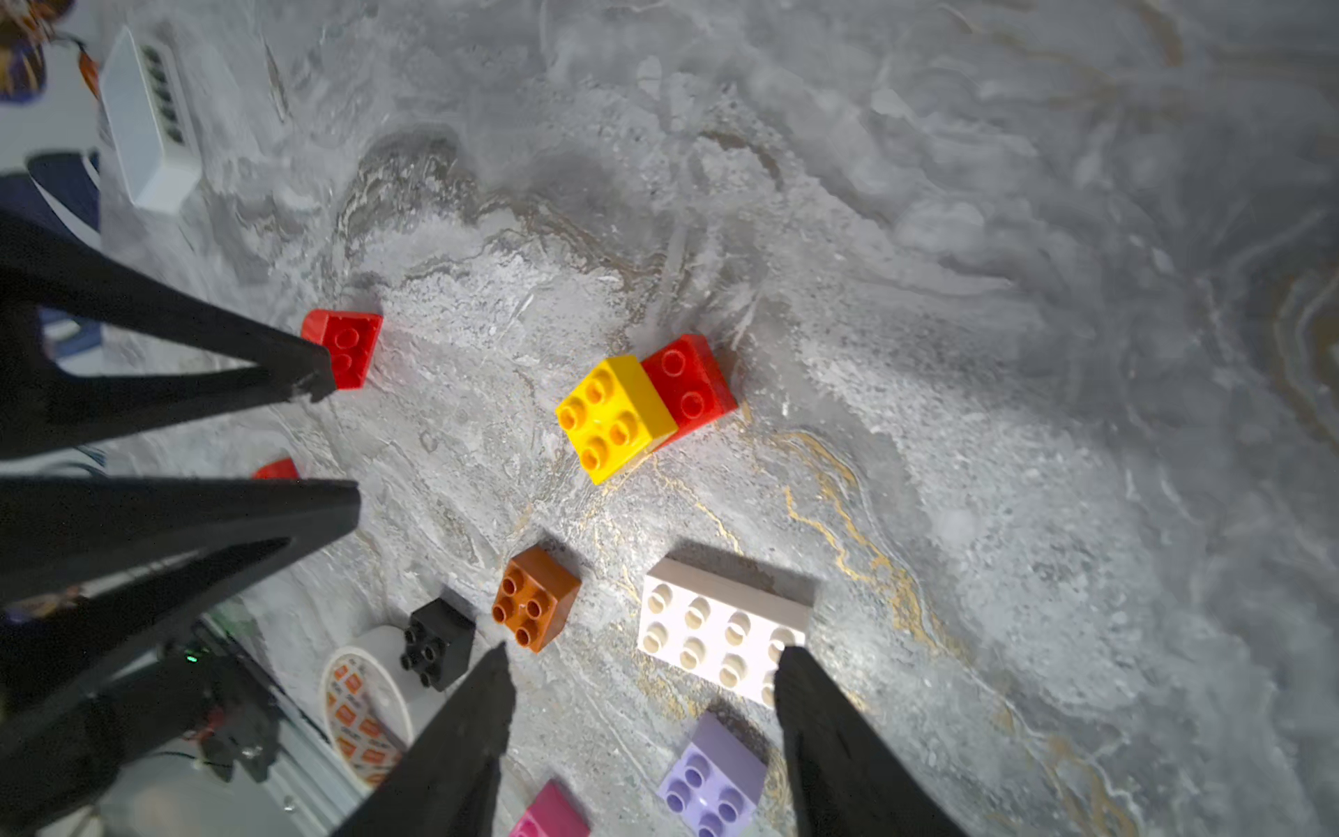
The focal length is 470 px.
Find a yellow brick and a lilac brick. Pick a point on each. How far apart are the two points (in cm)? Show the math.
Yellow brick: at (616, 423), depth ≈ 15.7 cm
Lilac brick: at (713, 782), depth ≈ 18.5 cm
Gap in the image plane ≈ 13.9 cm
Depth gap = 18.5 - 15.7 = 2.8 cm
Distance = √(gap in the image plane² + depth gap²) = √(13.9² + 2.8²) = 14.2 cm
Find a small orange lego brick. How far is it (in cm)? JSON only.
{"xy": [537, 591], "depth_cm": 21.7}
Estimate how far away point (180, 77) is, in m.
0.343
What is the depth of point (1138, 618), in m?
0.139
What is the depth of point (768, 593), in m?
0.186
